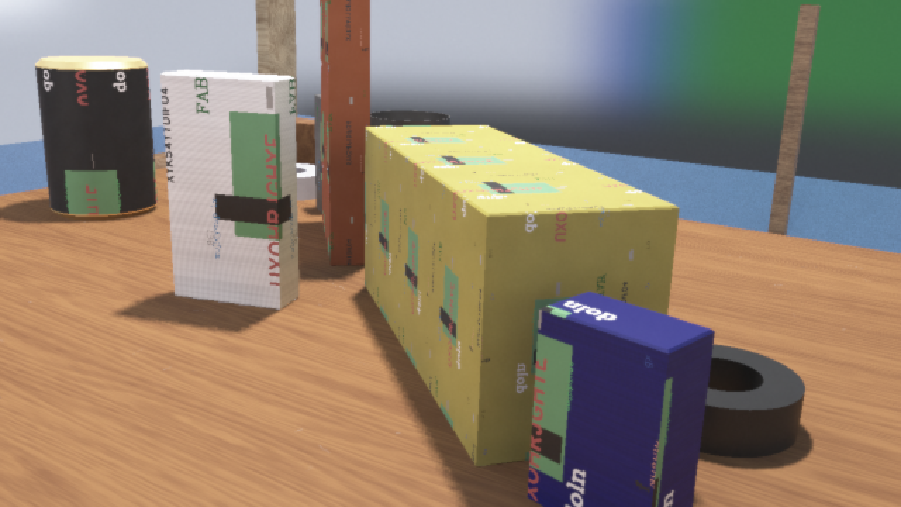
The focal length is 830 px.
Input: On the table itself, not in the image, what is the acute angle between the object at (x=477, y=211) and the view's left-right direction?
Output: 73°.
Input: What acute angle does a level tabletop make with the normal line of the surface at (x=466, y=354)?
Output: 0°.
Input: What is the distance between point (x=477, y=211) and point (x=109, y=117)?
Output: 397 mm.
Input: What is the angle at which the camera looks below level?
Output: 16°.
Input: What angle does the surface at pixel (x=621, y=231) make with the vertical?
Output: 0°.
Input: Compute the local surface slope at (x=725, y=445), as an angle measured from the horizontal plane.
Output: 90°.
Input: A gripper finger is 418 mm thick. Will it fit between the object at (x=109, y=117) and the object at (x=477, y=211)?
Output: No.
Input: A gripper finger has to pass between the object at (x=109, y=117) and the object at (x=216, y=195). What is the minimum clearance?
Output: 165 mm.
